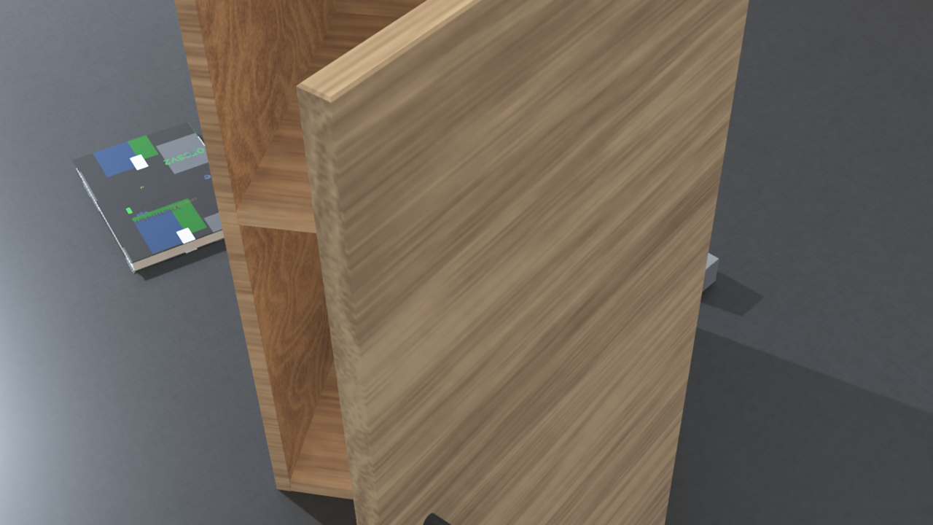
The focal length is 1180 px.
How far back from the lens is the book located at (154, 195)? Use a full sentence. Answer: From where the picture was taken, the book located at (154, 195) is about 1179 mm away.
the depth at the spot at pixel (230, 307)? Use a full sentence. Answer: The z-distance from the camera to the spot at pixel (230, 307) is 1080 mm.
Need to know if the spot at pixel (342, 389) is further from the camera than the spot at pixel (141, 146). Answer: No.
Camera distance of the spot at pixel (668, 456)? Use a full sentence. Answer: Along the camera's viewing axis, the spot at pixel (668, 456) is 788 mm out.
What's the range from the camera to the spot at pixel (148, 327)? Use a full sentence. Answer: In this image, the depth of the spot at pixel (148, 327) is roughly 1063 mm.
